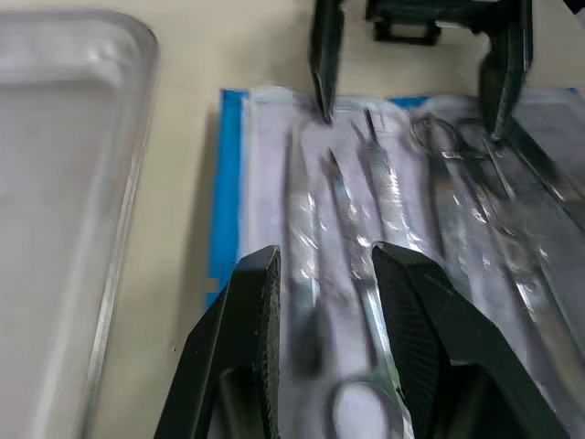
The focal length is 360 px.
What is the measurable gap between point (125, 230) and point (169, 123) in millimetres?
60

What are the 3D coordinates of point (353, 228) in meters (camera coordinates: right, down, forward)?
(0.023, 0.003, 0.141)

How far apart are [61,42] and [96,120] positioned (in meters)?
0.059

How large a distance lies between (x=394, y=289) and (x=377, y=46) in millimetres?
170

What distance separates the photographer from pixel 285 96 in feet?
0.587

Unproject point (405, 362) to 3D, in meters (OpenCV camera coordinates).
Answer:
(0.024, 0.030, 0.077)

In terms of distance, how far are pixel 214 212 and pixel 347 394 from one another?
8.2cm

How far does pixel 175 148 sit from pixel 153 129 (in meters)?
0.018

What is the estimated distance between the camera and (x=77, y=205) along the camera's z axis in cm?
15.2

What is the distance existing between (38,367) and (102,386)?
0.024 m

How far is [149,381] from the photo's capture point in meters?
0.119

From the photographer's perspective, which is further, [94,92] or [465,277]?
[94,92]

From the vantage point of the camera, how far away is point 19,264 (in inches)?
5.53

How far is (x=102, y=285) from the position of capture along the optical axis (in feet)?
0.445

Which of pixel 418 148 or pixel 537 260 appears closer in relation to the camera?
pixel 537 260

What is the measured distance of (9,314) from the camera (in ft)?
0.424

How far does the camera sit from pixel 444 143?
0.164 m

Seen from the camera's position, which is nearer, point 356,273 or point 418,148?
point 356,273

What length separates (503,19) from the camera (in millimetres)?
166

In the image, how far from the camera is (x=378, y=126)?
0.560 ft

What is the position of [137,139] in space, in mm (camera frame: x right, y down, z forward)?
(-75, -39, 170)
